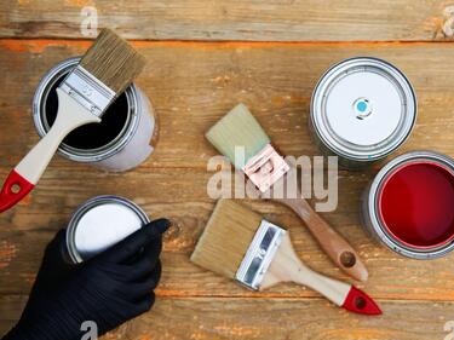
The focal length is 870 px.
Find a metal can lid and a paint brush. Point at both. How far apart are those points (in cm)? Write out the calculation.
Metal can lid: pixel (363, 108), depth ~ 87.2 cm
Paint brush: pixel (265, 258), depth ~ 94.7 cm
Difference across the image ~ 18.4 cm
Depth difference = 94.7 - 87.2 = 7.5 cm
Straight-line distance = sqrt(difference across the image**2 + depth difference**2) = sqrt(18.4**2 + 7.5**2) = 19.9 cm
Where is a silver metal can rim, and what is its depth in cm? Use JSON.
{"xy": [386, 235], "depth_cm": 86.4}
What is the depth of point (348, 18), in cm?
97.9
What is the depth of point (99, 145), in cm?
86.4
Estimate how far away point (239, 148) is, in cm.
94.5
